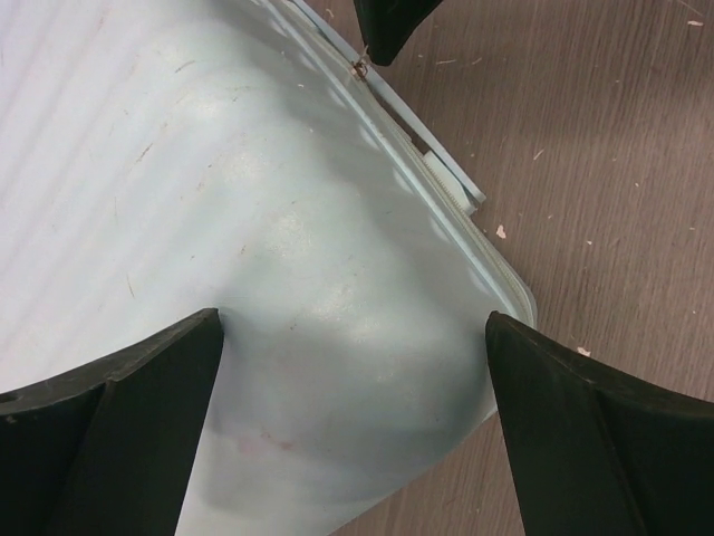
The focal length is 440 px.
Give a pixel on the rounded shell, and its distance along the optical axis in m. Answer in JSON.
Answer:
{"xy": [279, 223], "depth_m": 0.147}

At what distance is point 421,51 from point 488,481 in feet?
1.190

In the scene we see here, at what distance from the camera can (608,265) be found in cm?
31.0

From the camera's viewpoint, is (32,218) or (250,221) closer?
(250,221)

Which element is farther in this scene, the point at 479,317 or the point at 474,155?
the point at 474,155

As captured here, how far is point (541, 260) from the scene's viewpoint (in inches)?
13.01

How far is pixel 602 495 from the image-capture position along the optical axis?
0.256 feet

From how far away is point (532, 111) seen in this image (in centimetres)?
33.7

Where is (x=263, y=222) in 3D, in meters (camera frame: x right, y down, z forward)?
(-0.032, -0.016, 0.148)

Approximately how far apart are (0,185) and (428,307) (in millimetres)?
205

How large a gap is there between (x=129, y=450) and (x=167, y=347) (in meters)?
0.025

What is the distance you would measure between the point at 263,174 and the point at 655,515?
5.32 inches

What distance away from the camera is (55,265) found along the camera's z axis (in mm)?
190

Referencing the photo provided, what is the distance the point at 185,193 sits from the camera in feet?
0.522

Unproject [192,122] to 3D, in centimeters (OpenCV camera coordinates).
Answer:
(-6.1, -5.4, 15.9)

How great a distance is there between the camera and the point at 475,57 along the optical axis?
1.177ft

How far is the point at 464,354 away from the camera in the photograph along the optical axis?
0.140 metres

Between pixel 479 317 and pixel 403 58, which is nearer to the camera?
pixel 479 317
